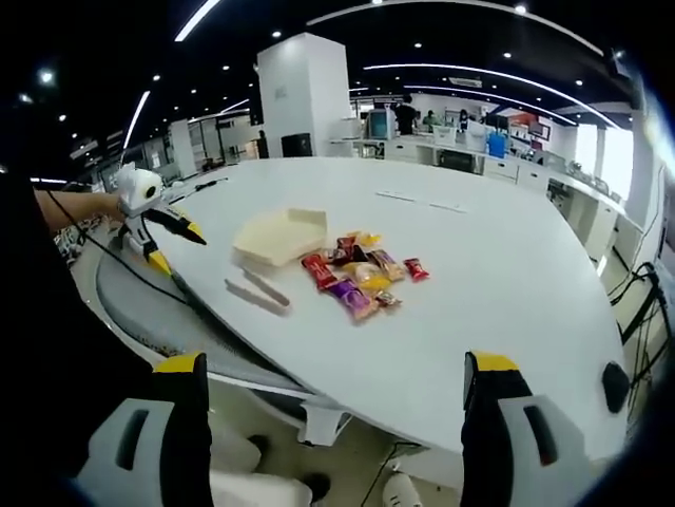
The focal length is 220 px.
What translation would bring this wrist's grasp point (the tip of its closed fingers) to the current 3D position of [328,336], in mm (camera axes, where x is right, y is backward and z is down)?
(-20, -137, 42)

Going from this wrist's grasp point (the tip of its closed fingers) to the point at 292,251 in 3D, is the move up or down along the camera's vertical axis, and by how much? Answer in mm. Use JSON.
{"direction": "up", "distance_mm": 66}

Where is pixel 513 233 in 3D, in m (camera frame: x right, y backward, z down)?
(0.452, -0.431, -0.061)

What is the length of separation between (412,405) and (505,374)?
0.498 ft

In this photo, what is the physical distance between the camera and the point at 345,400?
193mm

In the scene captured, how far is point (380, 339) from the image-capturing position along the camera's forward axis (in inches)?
10.00

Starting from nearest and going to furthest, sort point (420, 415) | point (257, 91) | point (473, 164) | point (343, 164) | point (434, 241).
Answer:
point (420, 415) < point (434, 241) < point (343, 164) < point (473, 164) < point (257, 91)

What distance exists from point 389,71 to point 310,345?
6621 millimetres

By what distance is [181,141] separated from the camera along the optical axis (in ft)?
15.02

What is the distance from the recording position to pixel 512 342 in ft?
0.69

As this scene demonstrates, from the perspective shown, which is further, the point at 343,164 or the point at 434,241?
the point at 343,164

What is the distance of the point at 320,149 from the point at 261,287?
3.04 m

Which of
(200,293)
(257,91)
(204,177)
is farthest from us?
(257,91)

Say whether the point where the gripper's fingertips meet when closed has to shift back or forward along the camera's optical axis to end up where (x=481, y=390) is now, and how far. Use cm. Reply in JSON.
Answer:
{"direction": "back", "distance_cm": 6.6}

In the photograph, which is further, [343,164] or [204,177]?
[204,177]

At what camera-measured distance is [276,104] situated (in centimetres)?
274.0

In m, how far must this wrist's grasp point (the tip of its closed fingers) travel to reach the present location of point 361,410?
0.11

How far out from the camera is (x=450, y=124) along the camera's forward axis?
4.94m

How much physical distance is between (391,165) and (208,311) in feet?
3.50

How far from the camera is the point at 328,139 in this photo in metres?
3.01

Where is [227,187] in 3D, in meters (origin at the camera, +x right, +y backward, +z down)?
(-0.552, -1.005, -0.361)

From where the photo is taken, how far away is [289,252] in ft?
1.28

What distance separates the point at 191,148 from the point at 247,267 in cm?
688.1

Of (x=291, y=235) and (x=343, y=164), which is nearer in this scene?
(x=291, y=235)

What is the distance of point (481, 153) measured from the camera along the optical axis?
177.9cm

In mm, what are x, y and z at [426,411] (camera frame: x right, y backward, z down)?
(91, -170, 153)

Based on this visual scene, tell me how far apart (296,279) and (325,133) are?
3.16 m
